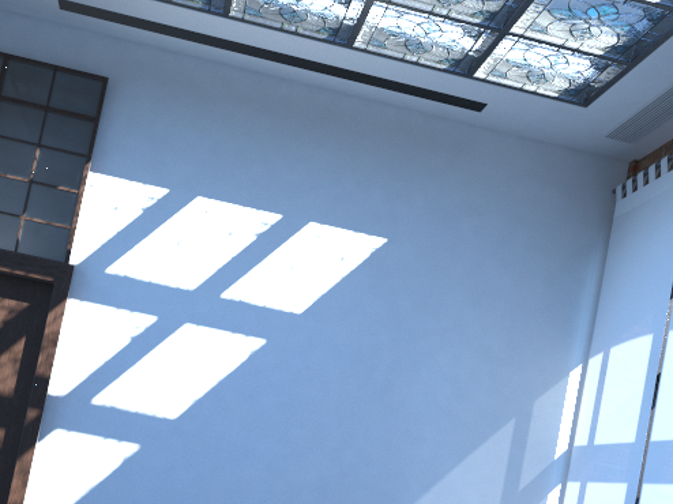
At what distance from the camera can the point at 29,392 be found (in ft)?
25.7

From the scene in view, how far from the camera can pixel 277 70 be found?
828 centimetres

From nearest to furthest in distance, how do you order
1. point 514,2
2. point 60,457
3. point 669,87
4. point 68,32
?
point 514,2 → point 669,87 → point 60,457 → point 68,32

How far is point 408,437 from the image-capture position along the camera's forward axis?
8.11m

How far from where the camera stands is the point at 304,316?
815 cm

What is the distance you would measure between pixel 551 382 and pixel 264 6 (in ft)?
10.4

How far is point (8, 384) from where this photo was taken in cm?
783

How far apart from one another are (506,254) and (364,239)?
100 centimetres

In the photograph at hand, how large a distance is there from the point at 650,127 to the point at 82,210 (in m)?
3.73

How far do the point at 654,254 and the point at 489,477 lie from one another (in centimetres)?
187

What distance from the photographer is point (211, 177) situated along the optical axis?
27.0 feet

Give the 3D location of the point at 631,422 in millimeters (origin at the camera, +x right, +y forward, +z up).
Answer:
(1794, 7261, -1035)

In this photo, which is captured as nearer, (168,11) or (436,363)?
(168,11)

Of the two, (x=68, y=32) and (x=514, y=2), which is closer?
(x=514, y=2)

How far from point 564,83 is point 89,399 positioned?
11.9 feet

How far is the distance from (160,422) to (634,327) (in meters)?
3.12

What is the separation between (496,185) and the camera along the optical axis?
8518mm

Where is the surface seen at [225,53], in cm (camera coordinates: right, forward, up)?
(-73, 817, 129)

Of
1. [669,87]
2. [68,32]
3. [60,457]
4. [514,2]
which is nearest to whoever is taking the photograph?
[514,2]

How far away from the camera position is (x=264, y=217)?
823cm

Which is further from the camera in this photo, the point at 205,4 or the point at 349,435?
the point at 349,435

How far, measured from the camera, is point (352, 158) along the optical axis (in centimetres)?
840

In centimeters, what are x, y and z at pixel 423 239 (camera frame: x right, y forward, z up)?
(59, 837, 8)
